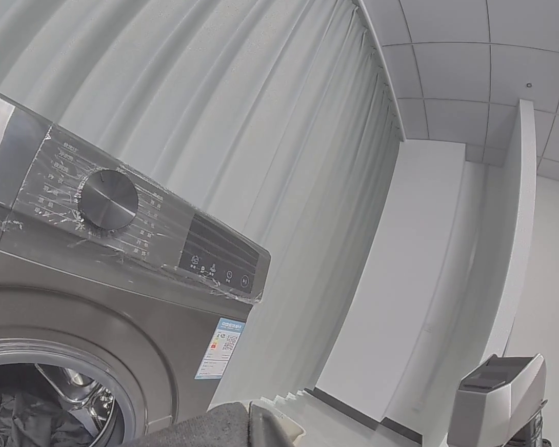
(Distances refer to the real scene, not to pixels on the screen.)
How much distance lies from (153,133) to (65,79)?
30.4cm

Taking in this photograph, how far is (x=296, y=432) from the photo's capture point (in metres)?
0.810

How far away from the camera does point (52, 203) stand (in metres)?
0.184

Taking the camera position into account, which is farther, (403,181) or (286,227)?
(403,181)

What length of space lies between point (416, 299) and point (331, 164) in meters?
1.528

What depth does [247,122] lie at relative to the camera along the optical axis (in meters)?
1.089

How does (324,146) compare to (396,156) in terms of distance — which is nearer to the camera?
(324,146)

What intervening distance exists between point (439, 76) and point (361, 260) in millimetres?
1807

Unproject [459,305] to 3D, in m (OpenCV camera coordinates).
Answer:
(1.725, 0.698, 2.213)

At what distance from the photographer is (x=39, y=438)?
0.243m

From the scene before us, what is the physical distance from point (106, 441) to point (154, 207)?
1.277 ft

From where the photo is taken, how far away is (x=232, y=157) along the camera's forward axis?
104.5cm

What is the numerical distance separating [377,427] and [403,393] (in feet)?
1.298

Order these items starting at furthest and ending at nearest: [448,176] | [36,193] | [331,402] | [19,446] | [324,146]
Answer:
[448,176], [331,402], [324,146], [19,446], [36,193]

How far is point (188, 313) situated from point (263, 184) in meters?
0.935

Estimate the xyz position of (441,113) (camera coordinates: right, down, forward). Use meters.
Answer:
(1.611, -1.122, 2.417)

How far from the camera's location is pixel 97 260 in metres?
0.226

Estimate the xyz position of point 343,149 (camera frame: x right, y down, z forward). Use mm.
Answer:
(443, -507, 1828)

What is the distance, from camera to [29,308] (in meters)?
0.180

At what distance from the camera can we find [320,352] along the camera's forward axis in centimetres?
216.7

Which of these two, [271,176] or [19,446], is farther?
[271,176]

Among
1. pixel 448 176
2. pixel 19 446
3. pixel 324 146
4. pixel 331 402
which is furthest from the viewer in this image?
pixel 448 176

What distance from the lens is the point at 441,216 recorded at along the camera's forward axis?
8.217ft
